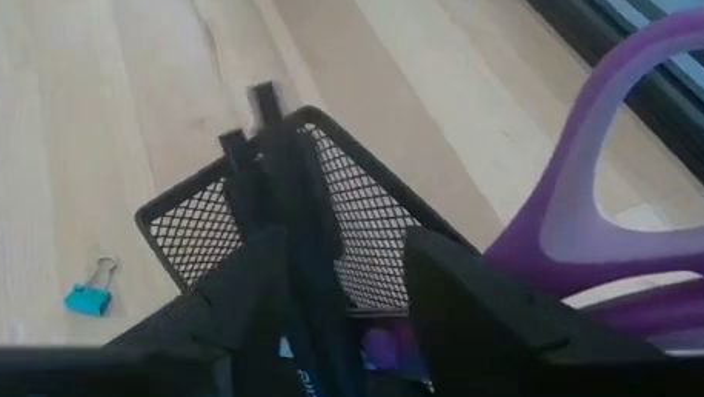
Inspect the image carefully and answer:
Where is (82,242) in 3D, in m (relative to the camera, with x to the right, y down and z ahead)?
(-0.119, 0.019, 0.208)

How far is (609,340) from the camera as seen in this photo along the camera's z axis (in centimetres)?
6.7

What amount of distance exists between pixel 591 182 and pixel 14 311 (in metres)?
0.209

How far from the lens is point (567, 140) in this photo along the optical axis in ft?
0.315

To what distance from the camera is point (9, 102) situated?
0.799ft

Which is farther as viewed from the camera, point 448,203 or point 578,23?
point 578,23

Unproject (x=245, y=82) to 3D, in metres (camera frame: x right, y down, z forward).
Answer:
(-0.058, -0.063, 0.263)

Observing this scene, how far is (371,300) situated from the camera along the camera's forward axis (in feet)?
0.437

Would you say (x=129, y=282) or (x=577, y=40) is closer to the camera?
(x=129, y=282)

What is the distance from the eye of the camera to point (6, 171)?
0.730 ft

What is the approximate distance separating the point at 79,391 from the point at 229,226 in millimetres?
99

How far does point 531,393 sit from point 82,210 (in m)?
0.210

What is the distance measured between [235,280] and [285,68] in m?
0.210

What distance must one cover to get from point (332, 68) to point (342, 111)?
31 mm

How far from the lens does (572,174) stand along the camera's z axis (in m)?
0.096

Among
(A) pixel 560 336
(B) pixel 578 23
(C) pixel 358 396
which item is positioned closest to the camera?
(A) pixel 560 336

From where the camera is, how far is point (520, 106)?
269 millimetres

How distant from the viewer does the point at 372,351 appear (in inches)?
5.05

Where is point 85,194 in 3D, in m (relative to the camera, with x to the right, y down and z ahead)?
(-0.125, -0.002, 0.220)

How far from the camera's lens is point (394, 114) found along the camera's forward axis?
0.854 ft

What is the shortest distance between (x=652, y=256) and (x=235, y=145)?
0.091 meters

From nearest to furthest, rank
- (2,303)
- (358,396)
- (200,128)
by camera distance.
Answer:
(358,396) → (2,303) → (200,128)

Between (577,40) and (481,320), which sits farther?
(577,40)
